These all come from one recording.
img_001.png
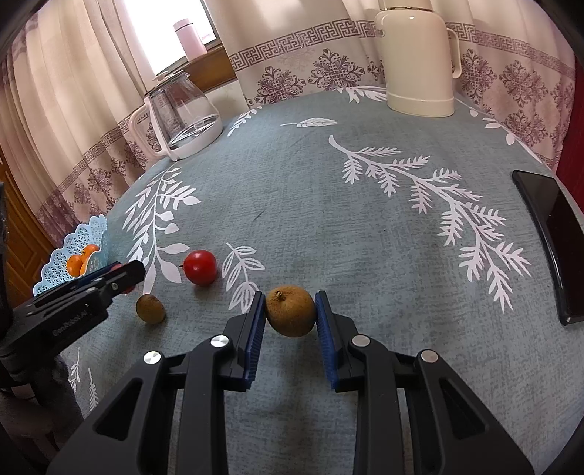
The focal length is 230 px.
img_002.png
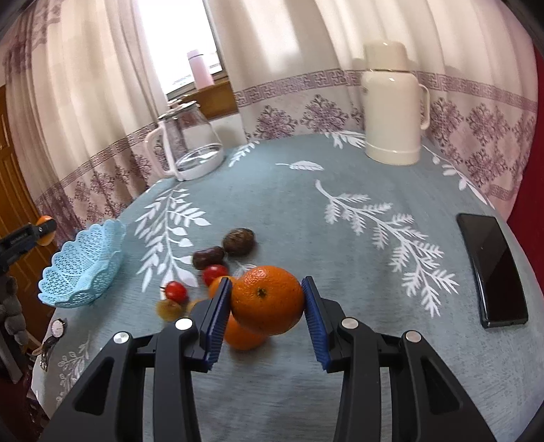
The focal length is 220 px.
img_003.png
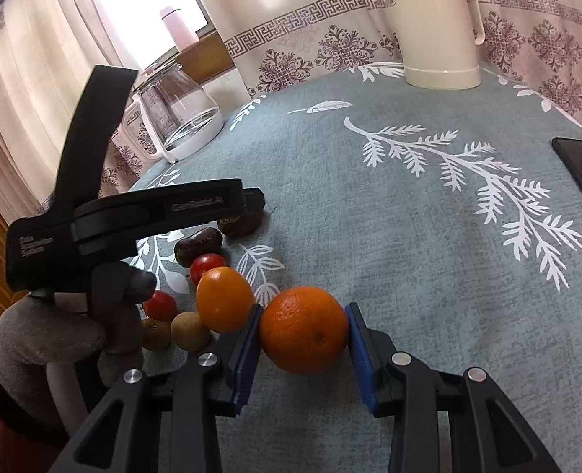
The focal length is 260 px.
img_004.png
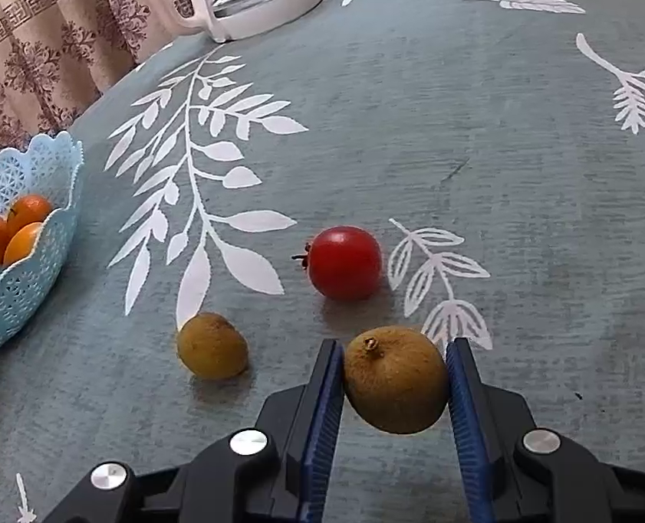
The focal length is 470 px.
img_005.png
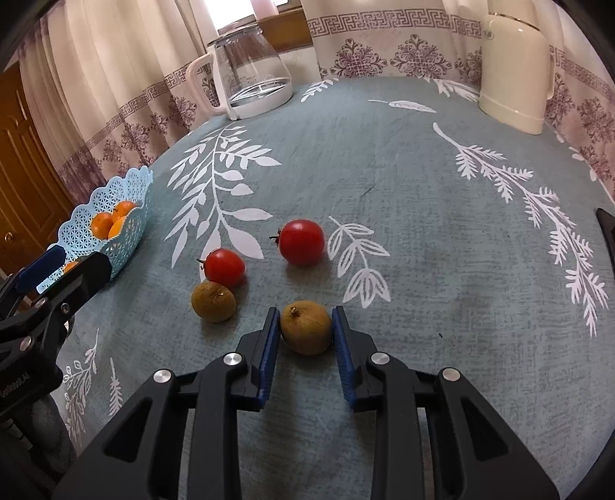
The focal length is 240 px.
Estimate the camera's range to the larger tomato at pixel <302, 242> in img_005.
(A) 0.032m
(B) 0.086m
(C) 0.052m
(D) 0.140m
D
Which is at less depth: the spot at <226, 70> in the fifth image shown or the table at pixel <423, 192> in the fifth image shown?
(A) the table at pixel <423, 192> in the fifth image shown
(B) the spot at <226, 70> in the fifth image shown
A
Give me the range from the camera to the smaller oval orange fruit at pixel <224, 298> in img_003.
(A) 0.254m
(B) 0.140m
B
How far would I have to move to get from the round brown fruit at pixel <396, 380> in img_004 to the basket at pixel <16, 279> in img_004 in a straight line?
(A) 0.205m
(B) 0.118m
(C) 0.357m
A
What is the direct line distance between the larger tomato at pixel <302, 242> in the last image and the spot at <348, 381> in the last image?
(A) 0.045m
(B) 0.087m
B
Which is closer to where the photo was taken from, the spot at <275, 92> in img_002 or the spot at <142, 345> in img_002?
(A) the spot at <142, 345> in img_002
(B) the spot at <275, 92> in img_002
A
